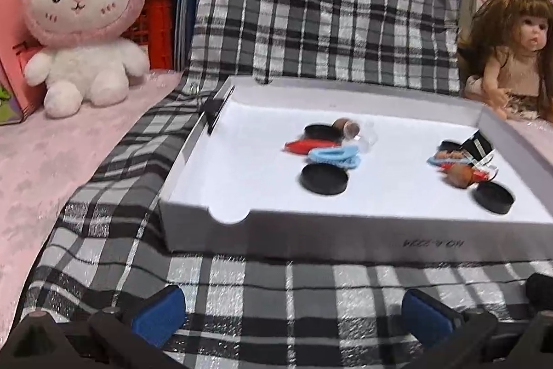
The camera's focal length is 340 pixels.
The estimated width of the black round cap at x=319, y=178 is 0.03 metres.
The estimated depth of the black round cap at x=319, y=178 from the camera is 0.24 metres.
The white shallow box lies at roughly 0.22 metres from the camera.
